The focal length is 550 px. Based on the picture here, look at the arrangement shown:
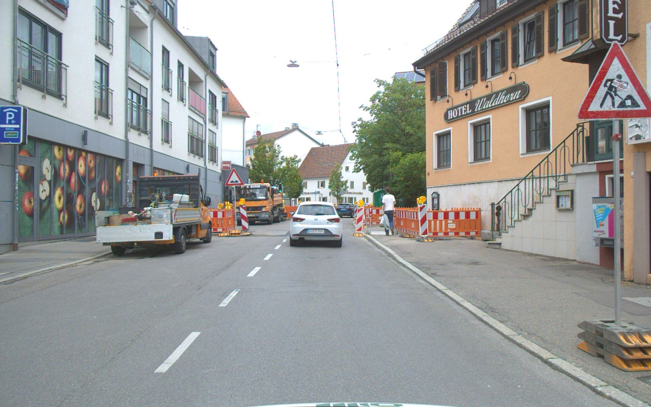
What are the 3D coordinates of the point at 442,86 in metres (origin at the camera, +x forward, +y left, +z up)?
(22.54, -4.61, 4.46)

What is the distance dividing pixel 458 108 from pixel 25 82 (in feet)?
49.7

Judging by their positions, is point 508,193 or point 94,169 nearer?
point 508,193

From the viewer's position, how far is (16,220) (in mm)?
15730

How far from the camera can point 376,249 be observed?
57.7 ft

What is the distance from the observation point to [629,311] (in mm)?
7383

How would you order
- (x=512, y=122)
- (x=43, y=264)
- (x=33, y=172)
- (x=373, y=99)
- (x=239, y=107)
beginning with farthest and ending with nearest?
(x=239, y=107) > (x=373, y=99) > (x=512, y=122) > (x=33, y=172) > (x=43, y=264)

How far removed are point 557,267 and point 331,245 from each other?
8.02 m

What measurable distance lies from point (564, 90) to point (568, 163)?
6.77 feet

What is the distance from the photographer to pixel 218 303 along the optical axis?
807 centimetres

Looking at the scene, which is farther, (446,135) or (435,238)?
(446,135)

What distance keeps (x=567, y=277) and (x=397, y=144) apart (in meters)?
25.2

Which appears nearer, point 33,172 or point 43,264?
point 43,264

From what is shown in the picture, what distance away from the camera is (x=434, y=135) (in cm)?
2361

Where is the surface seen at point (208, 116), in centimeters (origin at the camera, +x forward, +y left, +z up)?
(3997, 892, 581)

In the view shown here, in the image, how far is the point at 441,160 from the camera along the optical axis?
23536mm

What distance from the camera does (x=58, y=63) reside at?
18.3 metres

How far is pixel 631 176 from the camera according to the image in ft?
33.6

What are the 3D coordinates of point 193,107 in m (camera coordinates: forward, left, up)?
(35.37, 8.89, 5.69)

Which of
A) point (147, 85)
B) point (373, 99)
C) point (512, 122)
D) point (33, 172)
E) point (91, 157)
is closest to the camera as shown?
point (33, 172)

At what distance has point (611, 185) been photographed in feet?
40.0

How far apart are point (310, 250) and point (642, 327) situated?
36.4ft

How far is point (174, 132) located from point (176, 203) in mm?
14804
